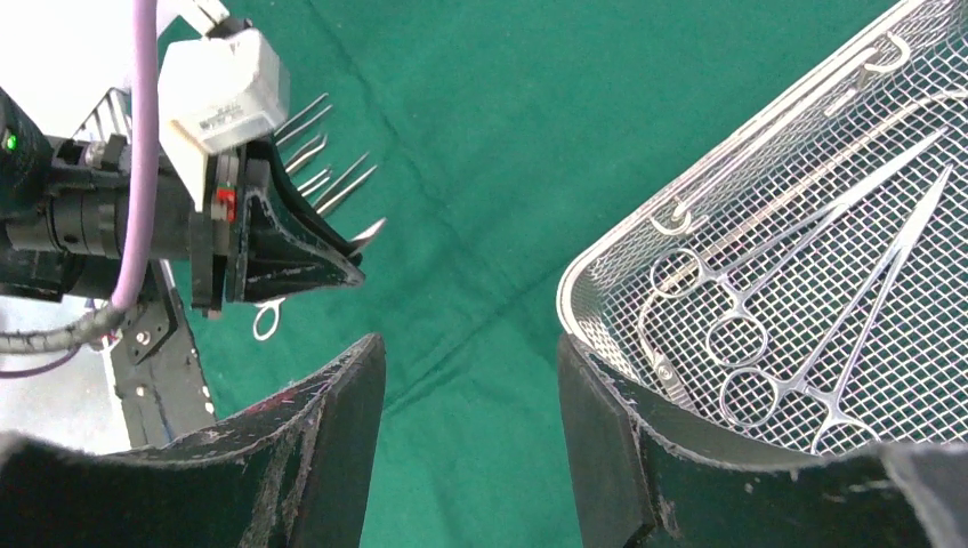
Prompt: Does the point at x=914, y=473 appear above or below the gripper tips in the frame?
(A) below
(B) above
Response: A

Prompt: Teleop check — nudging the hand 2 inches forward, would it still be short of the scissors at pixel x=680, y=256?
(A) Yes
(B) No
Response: A

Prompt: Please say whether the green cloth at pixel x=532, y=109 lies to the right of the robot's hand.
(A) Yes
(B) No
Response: A

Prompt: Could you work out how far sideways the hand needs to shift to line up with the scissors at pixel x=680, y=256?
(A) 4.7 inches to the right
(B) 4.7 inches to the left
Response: A

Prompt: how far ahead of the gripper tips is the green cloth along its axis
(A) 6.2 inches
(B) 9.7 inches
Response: B

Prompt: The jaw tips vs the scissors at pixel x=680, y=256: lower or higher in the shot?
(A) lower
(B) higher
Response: A

